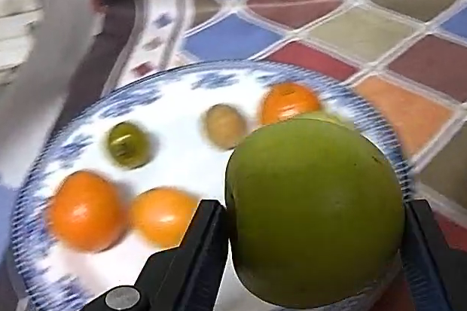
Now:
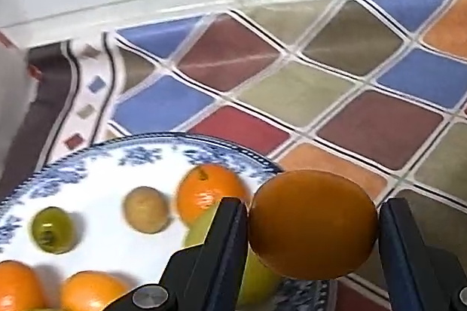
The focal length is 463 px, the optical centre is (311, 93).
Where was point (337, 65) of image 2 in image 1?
[400, 11]
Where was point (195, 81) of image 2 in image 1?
[264, 18]
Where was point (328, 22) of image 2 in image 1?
out of view
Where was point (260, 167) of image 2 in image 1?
[336, 91]
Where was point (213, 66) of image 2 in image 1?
[281, 6]
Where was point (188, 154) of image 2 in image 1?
[262, 80]
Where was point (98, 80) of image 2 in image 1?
[165, 16]
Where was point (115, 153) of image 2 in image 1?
[188, 78]
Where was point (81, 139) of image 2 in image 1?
[150, 67]
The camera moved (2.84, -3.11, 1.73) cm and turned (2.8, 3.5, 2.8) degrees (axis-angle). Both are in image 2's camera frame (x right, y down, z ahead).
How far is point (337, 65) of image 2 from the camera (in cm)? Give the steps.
In image 1: (400, 11)
Lens distortion: small
With the camera's turn undone = (400, 11) rotated by (-2.8, -3.5, -2.8) degrees = (367, 31)
Parallax in y = 31 - 65 = -34 px
Pixels from centre = 31 - 93 = -62 px
Depth = (focal length · move down - pixels from centre · move ahead) / parallax = (463 · (-3.11) - (-62) · 1.73) / (-34) = (-1439.93 - (-107.26)) / (-34) = -1332.67 / (-34) = 39.2 cm
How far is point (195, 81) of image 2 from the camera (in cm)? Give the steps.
In image 1: (264, 18)
Lens distortion: small
With the camera's turn undone = (264, 18) rotated by (-2.8, -3.5, -2.8) degrees = (233, 44)
Parallax in x = 233 - 195 = 38 px
Pixels from centre = 233 - 311 = -78 px
Depth = (focal length · move right - pixels from centre · move ahead) / parallax = (463 · 2.84 - (-78) · 1.73) / 38 = (1314.92 - (-134.94)) / 38 = 1449.86 / 38 = 38.2 cm
